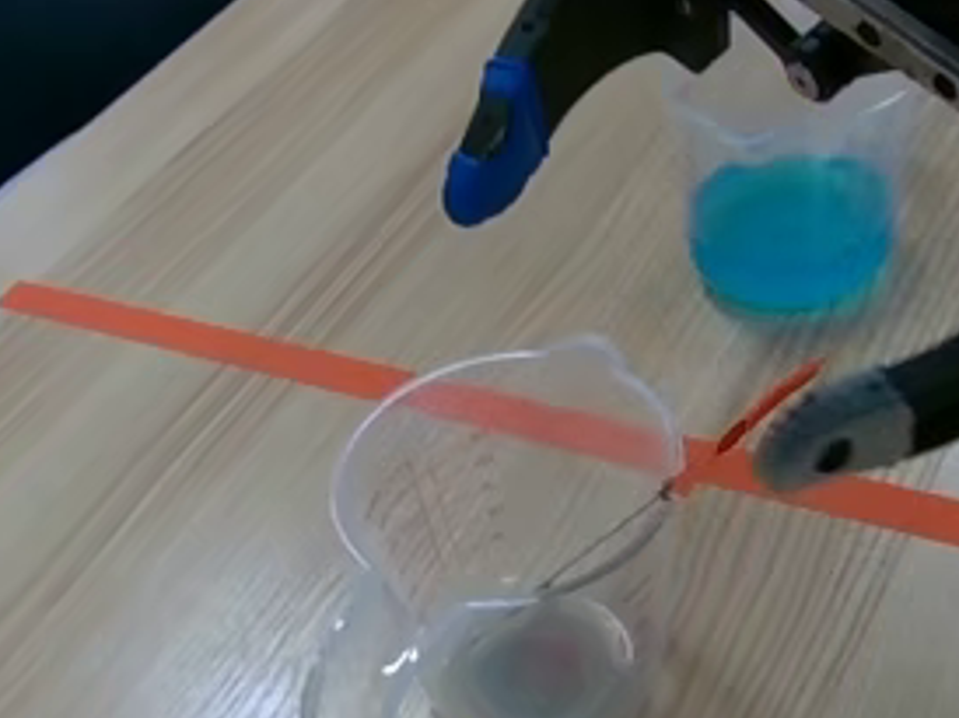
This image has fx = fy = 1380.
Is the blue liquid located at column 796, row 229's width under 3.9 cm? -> no
